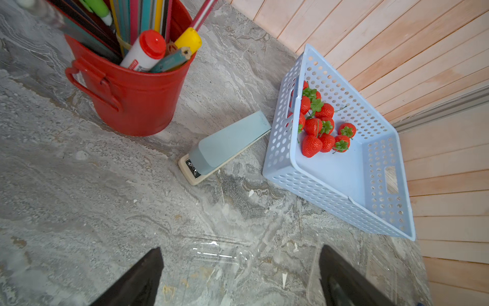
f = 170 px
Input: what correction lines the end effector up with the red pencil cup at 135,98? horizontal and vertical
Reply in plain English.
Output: Move 89mm left and 64mm up.
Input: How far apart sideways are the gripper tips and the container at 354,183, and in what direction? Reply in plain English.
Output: Approximately 278mm right.
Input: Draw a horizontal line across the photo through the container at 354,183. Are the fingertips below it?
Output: Yes.
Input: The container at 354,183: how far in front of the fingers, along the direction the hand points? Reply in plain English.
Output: Roughly 282mm ahead of the tips.
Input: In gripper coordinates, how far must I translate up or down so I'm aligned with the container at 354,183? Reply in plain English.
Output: Go 155mm down.
